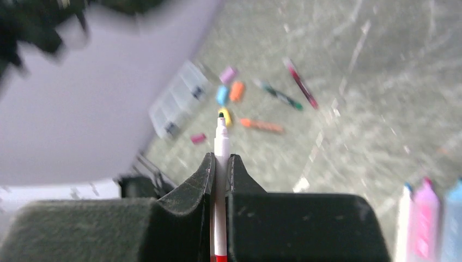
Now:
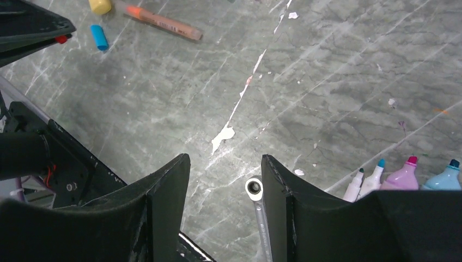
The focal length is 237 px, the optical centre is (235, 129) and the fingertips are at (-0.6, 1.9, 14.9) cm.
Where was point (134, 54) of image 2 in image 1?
[243, 145]
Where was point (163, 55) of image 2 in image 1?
[260, 143]
